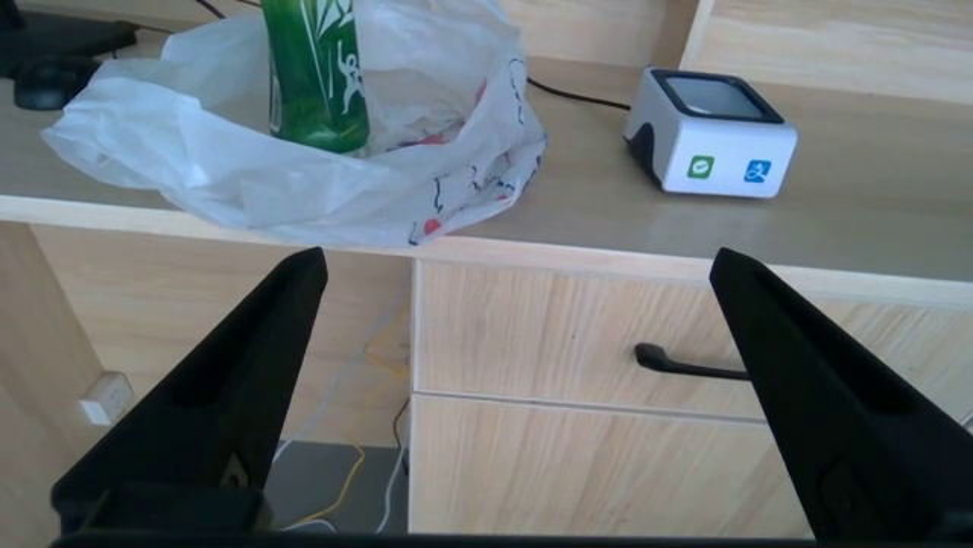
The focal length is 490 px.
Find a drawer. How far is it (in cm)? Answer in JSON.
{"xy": [528, 334], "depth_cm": 36.6}
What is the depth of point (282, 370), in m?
0.098
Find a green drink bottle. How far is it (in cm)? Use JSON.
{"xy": [320, 113], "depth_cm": 33.1}
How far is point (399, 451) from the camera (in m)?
1.131
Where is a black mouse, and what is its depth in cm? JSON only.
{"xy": [52, 76], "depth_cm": 39.6}
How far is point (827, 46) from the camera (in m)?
0.679
